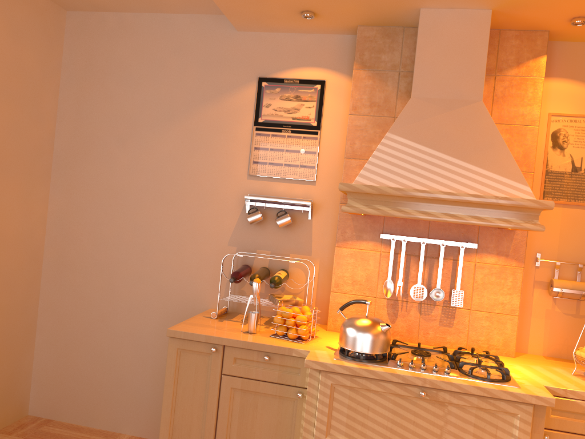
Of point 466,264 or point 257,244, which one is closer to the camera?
point 466,264

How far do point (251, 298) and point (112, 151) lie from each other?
1426mm

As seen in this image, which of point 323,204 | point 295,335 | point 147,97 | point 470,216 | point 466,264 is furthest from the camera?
point 147,97

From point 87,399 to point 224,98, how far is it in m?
2.13

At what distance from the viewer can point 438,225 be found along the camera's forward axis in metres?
2.74

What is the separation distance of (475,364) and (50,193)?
9.17ft

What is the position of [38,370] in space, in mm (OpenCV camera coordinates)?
(-1692, 1003, 3375)

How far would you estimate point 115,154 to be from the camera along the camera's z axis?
328 centimetres

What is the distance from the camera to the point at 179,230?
126 inches

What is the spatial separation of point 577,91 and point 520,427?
1795 millimetres

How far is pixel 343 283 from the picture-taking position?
284cm

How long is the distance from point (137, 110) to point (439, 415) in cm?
249

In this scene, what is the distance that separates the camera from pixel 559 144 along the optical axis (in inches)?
109

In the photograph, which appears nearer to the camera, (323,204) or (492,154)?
(492,154)

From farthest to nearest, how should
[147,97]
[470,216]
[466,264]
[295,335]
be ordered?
[147,97], [466,264], [295,335], [470,216]

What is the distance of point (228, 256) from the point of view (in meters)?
3.13

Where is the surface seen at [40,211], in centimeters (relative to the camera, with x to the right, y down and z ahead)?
(-164, -5, 330)

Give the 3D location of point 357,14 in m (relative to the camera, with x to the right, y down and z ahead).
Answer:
(0.35, -1.09, 2.69)

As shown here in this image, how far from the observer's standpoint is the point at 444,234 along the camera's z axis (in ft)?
8.98

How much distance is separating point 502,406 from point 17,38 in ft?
10.5

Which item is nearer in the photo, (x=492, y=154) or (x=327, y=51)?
(x=492, y=154)

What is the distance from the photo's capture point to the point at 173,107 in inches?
126

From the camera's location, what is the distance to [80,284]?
3319 millimetres
